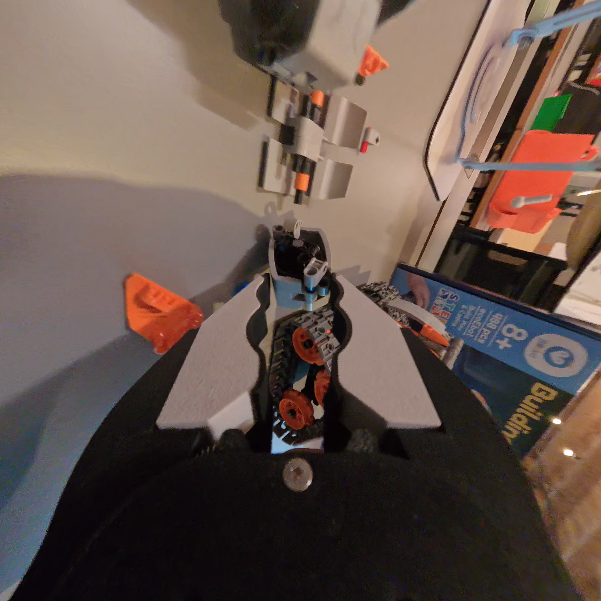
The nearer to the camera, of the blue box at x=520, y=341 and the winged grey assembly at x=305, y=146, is the winged grey assembly.
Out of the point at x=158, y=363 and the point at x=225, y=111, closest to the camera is the point at x=158, y=363.
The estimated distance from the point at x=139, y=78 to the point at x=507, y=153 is 70.2 in.
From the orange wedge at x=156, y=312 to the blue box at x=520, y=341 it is 13.9 in.
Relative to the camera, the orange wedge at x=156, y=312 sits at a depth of 4.6 in.
